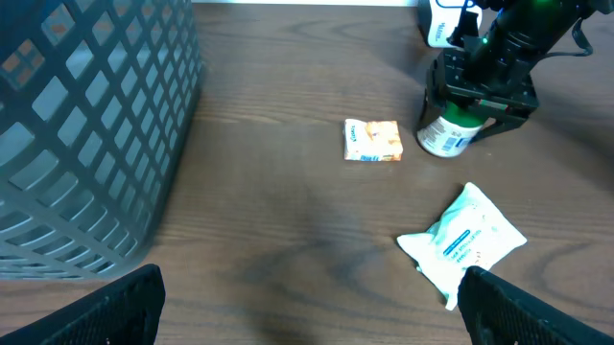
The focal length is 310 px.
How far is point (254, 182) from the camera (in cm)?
39.1
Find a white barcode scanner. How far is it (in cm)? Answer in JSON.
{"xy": [442, 14], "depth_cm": 52.0}
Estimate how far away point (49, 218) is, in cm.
19.0
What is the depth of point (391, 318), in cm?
30.6
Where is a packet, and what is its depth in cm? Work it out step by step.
Position in the image: (472, 238)
Edge pixels: (423, 275), (496, 208)
Size in the image = sqrt((496 - 423)**2 + (275 - 208)**2) = 99 px
Actual size ~ 11.2 cm
Distance from the camera = focal length * actual size / size in the image = 310 * 11.2 / 99 = 35.1 cm
